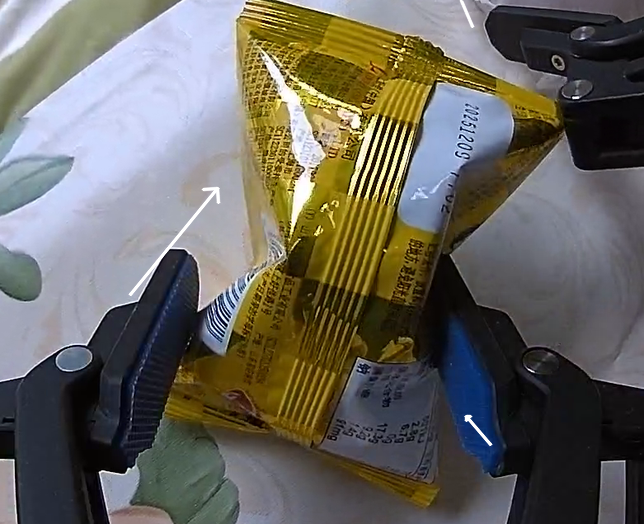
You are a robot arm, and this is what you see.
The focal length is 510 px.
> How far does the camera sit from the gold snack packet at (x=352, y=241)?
94 millimetres.
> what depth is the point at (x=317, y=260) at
96 millimetres.
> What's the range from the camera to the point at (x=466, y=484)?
147 millimetres.
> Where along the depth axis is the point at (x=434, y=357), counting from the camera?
106 millimetres.
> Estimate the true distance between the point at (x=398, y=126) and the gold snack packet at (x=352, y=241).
23 millimetres.
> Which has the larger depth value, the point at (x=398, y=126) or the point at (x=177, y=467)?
The point at (x=177, y=467).
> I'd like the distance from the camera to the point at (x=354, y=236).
94 millimetres.
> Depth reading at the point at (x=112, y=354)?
83 millimetres.
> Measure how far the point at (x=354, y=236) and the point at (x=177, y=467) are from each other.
100 millimetres.
